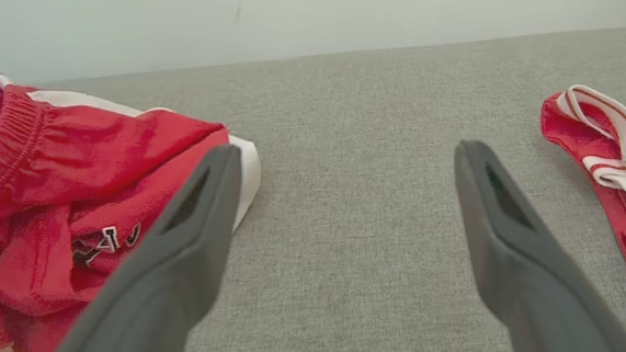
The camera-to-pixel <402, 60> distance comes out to 17.3 inches.
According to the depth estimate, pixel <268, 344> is 9.4 inches from the camera.
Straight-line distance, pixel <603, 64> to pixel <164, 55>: 19.2 inches.
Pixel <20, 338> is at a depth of 9.7 inches.
